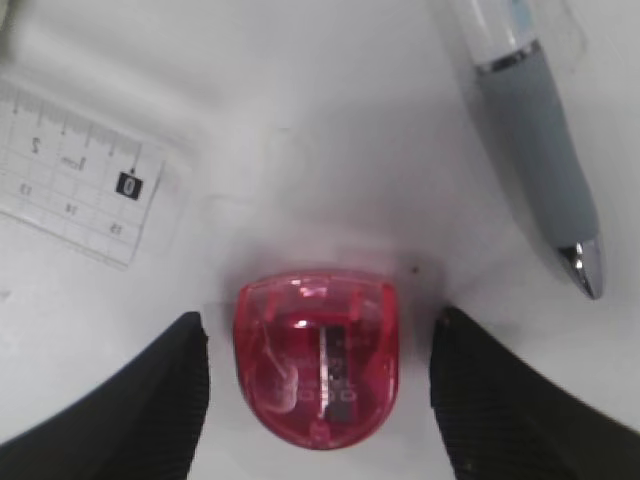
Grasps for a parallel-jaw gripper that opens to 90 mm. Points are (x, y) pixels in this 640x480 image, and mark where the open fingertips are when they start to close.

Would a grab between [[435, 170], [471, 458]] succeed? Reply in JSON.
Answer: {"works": false, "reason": "misses"}

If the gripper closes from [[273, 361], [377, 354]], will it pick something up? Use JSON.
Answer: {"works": false, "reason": "too_narrow"}

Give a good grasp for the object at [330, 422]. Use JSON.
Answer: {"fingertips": [[202, 344], [445, 348]]}

